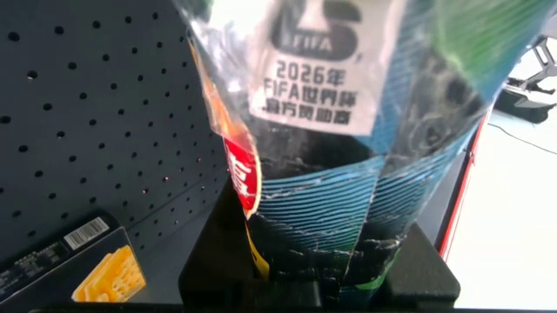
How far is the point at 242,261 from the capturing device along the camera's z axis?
0.074 m

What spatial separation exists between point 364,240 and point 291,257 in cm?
1.7

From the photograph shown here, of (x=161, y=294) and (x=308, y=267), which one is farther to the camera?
(x=161, y=294)

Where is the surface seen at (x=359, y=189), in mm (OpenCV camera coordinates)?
(15, 5, 51)

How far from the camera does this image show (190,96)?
0.315 m

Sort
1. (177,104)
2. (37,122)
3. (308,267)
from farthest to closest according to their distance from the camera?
(177,104) → (37,122) → (308,267)

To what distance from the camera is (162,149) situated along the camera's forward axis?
31.0cm

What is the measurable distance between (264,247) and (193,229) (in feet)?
1.130

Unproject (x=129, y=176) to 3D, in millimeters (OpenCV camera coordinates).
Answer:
(-150, 15, 290)

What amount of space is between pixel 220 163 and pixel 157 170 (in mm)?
94

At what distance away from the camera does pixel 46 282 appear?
0.227 metres

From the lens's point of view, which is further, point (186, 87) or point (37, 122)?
point (186, 87)

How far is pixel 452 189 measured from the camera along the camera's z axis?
502mm

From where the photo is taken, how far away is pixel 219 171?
392 mm

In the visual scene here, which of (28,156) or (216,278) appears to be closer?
(216,278)

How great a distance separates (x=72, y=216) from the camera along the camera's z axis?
0.262 metres

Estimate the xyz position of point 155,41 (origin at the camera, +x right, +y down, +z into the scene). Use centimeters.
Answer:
(-11.1, -11.0, 26.1)

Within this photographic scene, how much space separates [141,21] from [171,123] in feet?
0.333

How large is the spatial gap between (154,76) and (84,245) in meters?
0.164

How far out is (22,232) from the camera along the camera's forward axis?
0.767ft

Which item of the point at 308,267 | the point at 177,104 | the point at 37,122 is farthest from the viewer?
the point at 177,104

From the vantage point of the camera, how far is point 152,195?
320 mm

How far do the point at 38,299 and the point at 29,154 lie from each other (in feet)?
0.378
